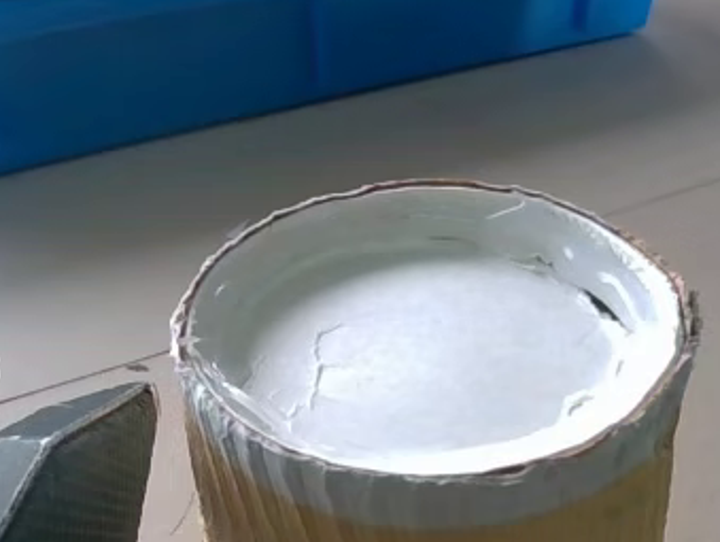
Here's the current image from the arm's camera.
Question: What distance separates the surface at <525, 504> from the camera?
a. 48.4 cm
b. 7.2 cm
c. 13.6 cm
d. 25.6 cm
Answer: b. 7.2 cm

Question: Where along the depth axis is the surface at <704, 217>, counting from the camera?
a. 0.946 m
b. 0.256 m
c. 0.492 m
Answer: b. 0.256 m

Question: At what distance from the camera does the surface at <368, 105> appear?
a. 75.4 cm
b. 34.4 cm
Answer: b. 34.4 cm

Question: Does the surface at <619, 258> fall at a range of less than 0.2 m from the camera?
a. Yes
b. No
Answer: a. Yes

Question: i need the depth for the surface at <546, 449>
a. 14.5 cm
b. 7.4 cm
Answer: b. 7.4 cm

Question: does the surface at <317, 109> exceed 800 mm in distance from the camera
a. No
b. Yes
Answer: a. No

